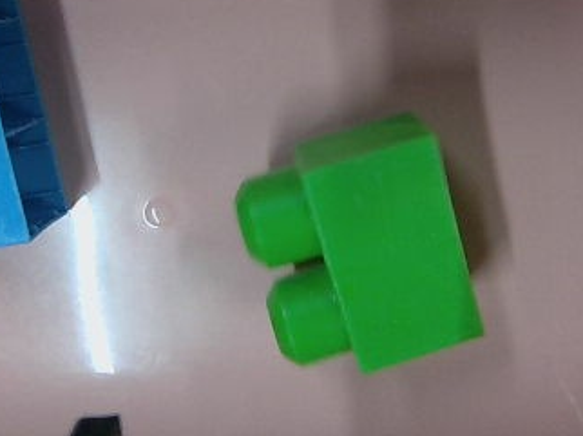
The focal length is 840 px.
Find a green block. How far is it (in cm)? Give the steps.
Pixel: (361, 214)
Endpoints: (325, 138), (390, 364)
Size in pixels = √((390 - 325)² + (364 - 138)²) = 235 px
Real size ≈ 6.8 cm
Distance = focal length × real size / size in pixels = 840 × 6.8 / 235 = 24.3 cm
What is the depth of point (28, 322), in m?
0.28
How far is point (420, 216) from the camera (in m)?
0.23
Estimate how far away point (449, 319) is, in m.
0.24
